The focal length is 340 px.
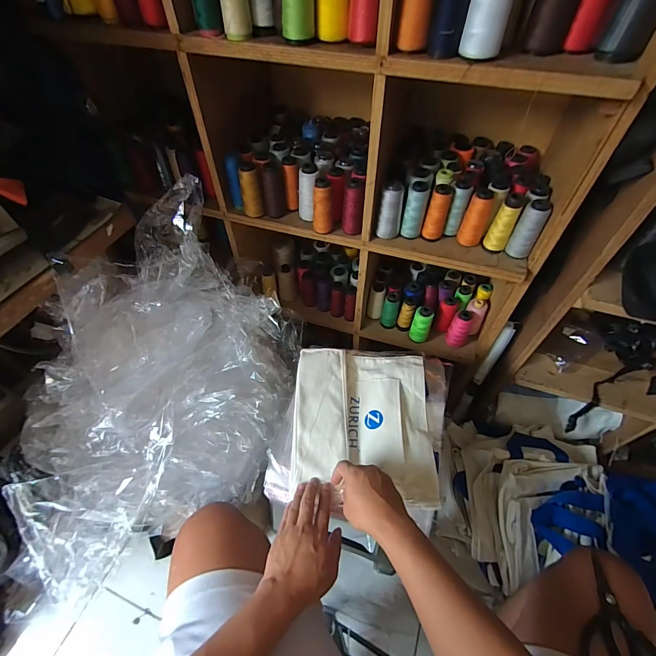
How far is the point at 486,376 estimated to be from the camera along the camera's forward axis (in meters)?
0.996

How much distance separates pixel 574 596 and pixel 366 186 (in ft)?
2.262

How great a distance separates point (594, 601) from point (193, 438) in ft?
2.206

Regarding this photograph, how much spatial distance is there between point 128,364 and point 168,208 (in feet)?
1.063

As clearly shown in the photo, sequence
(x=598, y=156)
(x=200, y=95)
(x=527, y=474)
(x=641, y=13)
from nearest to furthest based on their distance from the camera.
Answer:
(x=641, y=13), (x=598, y=156), (x=200, y=95), (x=527, y=474)

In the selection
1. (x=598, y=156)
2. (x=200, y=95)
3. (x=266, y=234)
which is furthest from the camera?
(x=266, y=234)

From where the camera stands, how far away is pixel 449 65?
474mm

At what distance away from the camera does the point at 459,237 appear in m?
0.725

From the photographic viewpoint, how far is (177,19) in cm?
54.0

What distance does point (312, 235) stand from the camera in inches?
30.14

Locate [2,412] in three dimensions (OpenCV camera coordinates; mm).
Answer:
(-894, 231, 942)

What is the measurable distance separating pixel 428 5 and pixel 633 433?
1.076 meters

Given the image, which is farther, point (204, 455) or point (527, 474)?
point (527, 474)

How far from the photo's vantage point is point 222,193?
767 millimetres

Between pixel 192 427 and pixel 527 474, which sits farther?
pixel 527 474

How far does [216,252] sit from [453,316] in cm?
80.1

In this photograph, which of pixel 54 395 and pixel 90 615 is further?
pixel 90 615

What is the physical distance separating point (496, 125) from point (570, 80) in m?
0.364

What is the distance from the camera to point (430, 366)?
2.394 ft

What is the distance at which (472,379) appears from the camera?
1.019 metres

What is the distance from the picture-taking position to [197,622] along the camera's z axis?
443mm

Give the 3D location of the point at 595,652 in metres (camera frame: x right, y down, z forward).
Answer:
(0.311, 0.378, 0.400)

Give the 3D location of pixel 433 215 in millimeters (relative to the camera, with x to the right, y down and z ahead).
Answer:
(213, -226, 692)
